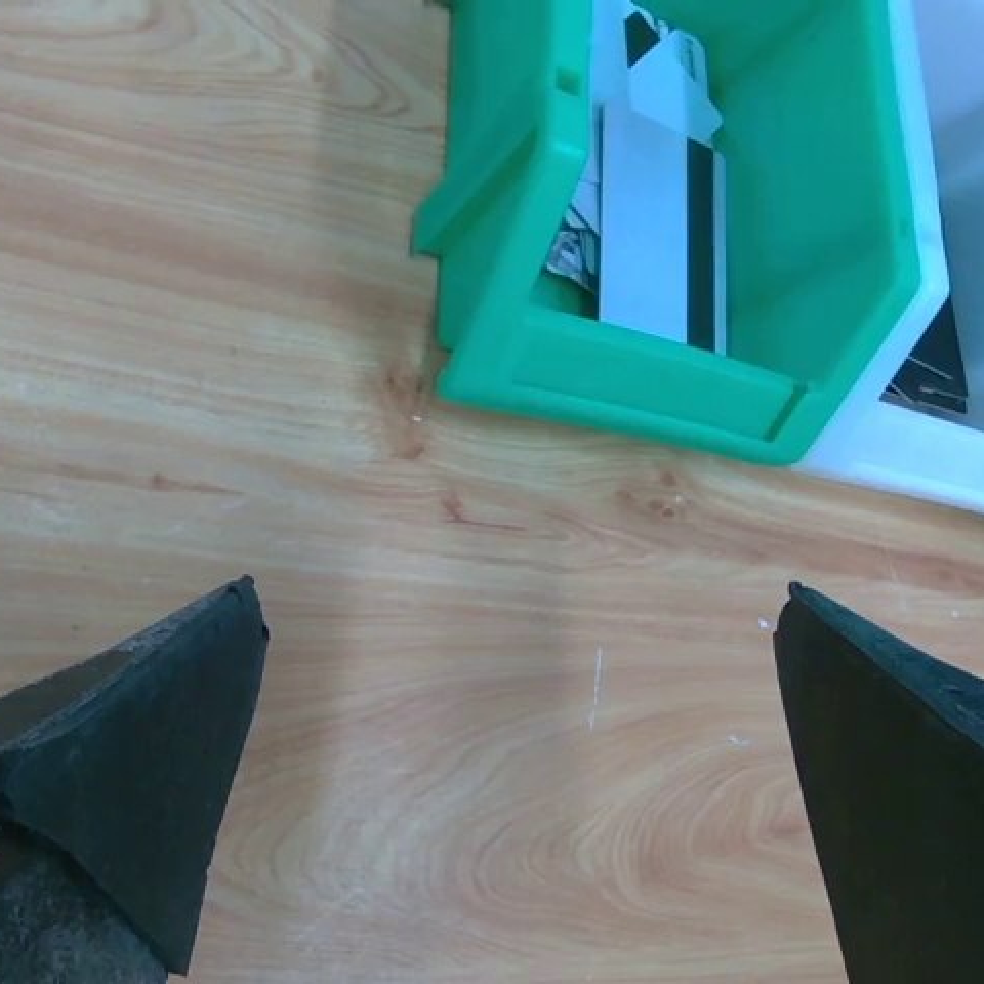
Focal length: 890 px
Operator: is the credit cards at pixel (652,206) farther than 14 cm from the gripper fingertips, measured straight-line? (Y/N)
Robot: Y
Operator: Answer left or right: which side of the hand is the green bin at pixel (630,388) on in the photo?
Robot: right
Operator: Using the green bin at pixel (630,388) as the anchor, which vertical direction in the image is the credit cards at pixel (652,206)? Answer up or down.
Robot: up
